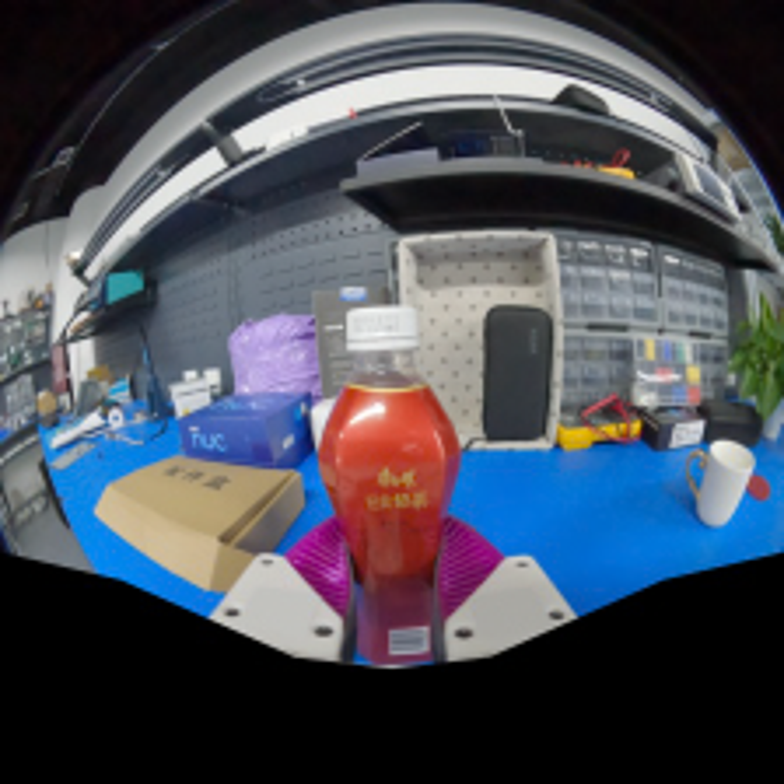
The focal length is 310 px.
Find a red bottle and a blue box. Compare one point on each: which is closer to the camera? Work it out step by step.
Red bottle: pixel (386, 453), depth ≈ 8.7 cm
Blue box: pixel (264, 428), depth ≈ 39.2 cm
Compare the depths: 8.7 < 39.2
Closer to the camera: red bottle
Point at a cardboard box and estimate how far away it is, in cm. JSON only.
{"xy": [201, 519], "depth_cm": 22.2}
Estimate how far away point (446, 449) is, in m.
0.09
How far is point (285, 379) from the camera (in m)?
0.57
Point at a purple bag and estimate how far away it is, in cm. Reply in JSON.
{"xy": [274, 351], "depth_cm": 56.9}
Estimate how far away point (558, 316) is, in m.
0.41
